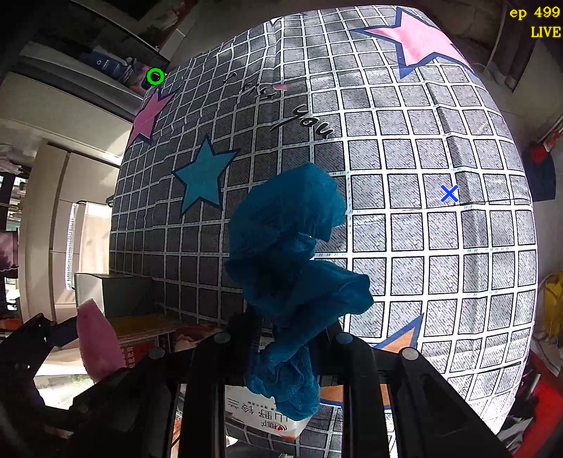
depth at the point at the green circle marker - 102.8 cm
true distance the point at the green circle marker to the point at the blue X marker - 180.8 cm
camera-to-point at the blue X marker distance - 16.9 cm
